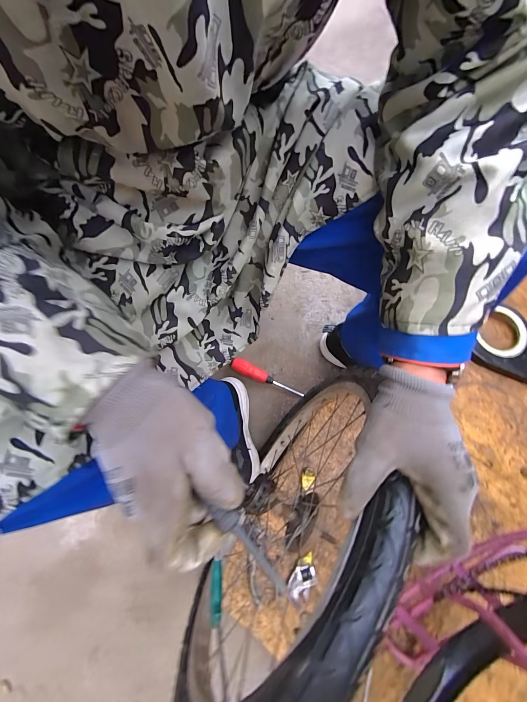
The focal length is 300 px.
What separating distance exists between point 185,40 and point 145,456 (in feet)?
0.748

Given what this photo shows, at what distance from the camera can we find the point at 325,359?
740 mm

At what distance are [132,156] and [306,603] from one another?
0.749 meters

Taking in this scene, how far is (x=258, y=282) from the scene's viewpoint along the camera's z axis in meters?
0.421

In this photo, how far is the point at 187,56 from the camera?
0.158 m

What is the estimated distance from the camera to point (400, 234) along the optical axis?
0.798 ft

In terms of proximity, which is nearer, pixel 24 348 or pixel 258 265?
pixel 24 348

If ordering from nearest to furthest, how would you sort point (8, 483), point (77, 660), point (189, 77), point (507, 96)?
point (189, 77)
point (507, 96)
point (8, 483)
point (77, 660)

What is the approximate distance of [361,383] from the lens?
402 mm

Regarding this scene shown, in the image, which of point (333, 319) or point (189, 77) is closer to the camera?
point (189, 77)

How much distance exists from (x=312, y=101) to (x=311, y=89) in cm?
3.1

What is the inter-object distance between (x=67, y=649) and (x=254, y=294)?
73.4 centimetres

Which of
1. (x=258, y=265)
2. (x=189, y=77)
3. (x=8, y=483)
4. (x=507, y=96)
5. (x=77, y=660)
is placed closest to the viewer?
(x=189, y=77)

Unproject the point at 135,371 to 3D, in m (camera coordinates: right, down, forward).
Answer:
(-0.085, 0.014, 0.198)

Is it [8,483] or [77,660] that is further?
[77,660]

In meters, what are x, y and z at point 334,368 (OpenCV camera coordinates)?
(0.176, 0.044, 0.733)

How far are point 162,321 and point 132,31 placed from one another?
10.73 inches

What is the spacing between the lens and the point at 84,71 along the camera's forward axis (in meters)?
0.170

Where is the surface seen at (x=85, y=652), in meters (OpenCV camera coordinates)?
(-0.330, 0.561, 0.551)

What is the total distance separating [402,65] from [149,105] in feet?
0.629

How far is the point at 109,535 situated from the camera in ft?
1.997

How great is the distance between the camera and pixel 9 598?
0.571 metres

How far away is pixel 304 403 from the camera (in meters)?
0.600
